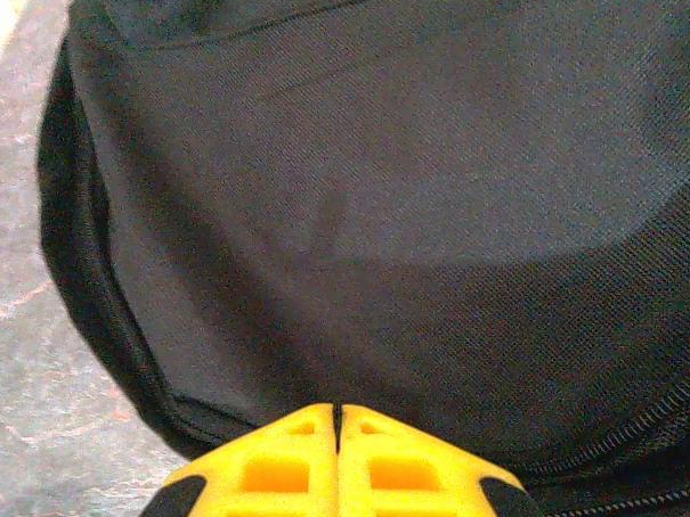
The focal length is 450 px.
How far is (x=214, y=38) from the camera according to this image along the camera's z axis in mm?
178

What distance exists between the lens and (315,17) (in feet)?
0.549

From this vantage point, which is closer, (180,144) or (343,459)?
(343,459)

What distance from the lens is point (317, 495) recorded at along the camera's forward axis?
2.39 inches

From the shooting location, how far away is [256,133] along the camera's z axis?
0.568 feet

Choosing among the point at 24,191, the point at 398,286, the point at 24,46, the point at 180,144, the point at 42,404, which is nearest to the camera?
the point at 398,286

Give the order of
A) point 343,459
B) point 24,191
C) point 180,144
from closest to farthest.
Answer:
point 343,459, point 180,144, point 24,191

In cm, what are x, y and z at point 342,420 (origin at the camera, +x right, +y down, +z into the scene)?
(0.0, 3.0, 8.3)

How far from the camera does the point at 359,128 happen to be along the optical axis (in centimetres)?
16.2

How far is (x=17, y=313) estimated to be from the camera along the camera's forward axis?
0.342 metres

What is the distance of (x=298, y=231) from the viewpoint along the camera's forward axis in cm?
16.6

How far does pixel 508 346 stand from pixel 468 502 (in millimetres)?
89

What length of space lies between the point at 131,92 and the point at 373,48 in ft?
0.336

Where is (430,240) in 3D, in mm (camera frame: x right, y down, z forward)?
(29, -6, 151)

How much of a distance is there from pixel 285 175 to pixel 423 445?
0.120 m

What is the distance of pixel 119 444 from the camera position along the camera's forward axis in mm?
268

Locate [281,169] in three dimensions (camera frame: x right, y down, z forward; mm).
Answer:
(-24, -34, 170)

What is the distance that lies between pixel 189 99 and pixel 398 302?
0.117 metres

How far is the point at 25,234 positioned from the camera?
37.1cm

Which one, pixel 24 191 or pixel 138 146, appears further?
pixel 24 191

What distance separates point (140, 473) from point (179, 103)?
0.209m

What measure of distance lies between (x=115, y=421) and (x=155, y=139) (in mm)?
188
